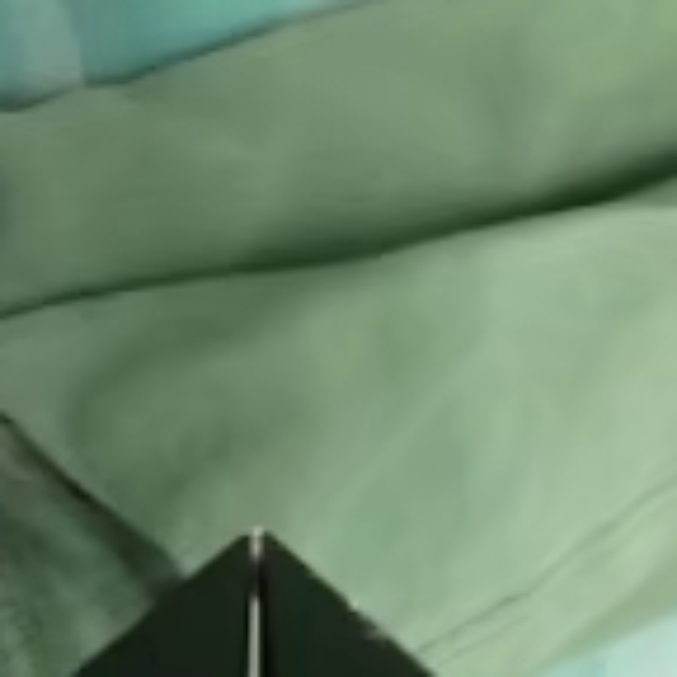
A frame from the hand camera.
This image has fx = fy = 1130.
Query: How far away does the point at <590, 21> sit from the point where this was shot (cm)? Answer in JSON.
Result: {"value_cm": 29.8}
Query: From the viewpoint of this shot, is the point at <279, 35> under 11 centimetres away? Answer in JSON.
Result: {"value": false}
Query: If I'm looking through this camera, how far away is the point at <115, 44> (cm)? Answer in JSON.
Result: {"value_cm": 25.8}
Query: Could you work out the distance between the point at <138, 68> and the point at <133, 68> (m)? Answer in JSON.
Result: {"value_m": 0.001}
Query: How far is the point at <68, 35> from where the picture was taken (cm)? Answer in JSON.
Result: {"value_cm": 25.4}
